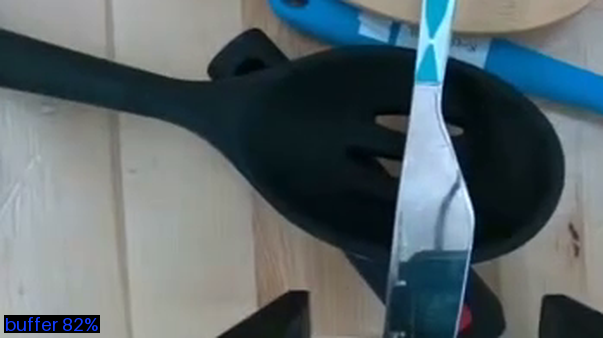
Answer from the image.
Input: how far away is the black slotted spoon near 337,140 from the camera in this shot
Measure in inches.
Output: 6.0 in
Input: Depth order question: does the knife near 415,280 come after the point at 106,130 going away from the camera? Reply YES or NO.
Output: NO
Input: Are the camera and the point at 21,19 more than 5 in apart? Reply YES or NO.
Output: YES
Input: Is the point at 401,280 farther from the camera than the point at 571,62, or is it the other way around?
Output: the point at 571,62
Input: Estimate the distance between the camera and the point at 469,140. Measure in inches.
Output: 5.7 in
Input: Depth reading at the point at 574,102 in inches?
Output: 6.2 in
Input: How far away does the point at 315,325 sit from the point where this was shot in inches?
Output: 7.1 in
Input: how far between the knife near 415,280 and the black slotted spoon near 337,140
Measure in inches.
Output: 1.9 in
